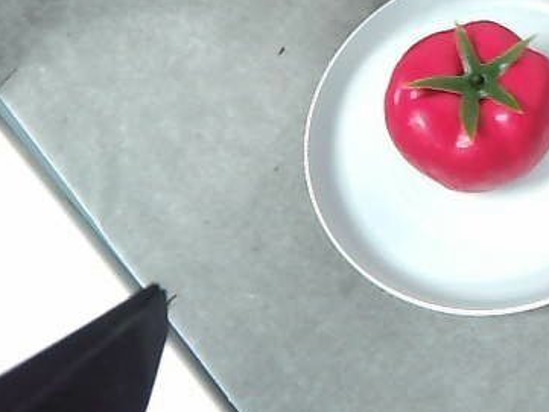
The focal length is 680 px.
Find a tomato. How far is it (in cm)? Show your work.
Pixel: (472, 96)
Endpoints: (439, 181), (507, 28)
Size in pixels = √((507 − 439)² + (181 − 28)²) = 167 px
Real size ≈ 7.6 cm
Depth = focal length × real size ÷ size in pixels = 680 × 7.6 ÷ 167 = 30.9 cm
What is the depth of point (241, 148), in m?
0.40
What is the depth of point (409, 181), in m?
0.36
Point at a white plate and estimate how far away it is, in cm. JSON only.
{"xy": [508, 248], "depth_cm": 32.9}
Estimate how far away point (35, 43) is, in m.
0.49
